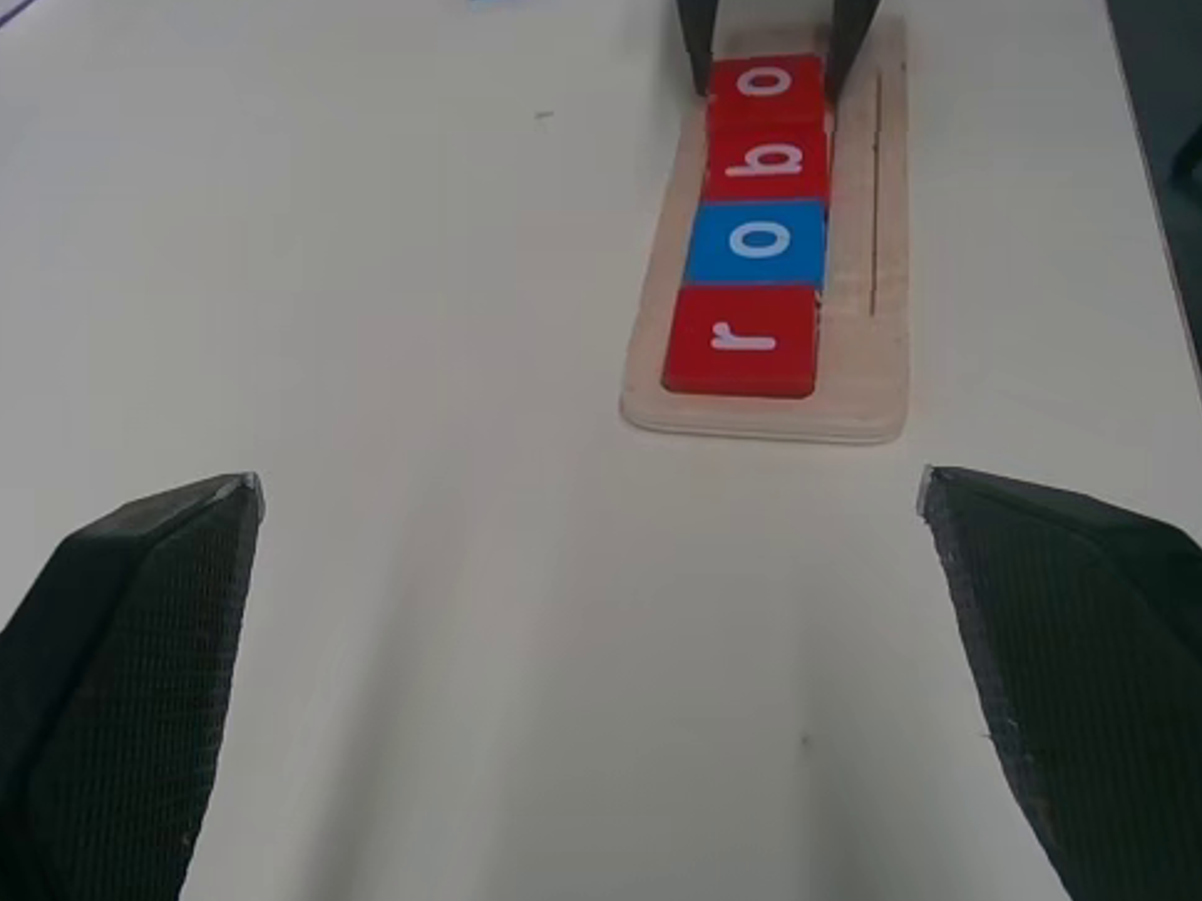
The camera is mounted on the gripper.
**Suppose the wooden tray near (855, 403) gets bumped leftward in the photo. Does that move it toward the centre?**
yes

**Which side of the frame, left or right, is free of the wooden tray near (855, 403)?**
left

